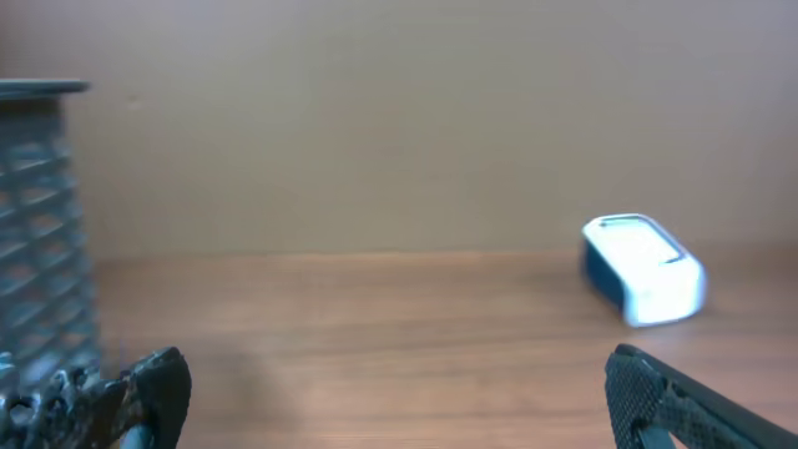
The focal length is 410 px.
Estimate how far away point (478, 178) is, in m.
0.616
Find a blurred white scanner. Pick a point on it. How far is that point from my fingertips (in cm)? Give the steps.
Where the fingertips would meet: at (396, 368), depth: about 9.5 cm
Blurred white scanner: at (644, 267), depth: about 44.7 cm
Forward = object depth - fingertip depth = 44.7 - 9.5 = 35.2 cm
Right of the fingertips: about 27.2 cm
Down from the fingertips: about 1.3 cm
Straight-line distance = sqrt(forward^2 + right^2 + down^2) = sqrt(35.2^2 + 27.2^2 + 1.3^2) = 44.5 cm
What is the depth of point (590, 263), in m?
0.520
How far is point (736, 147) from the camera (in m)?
0.591
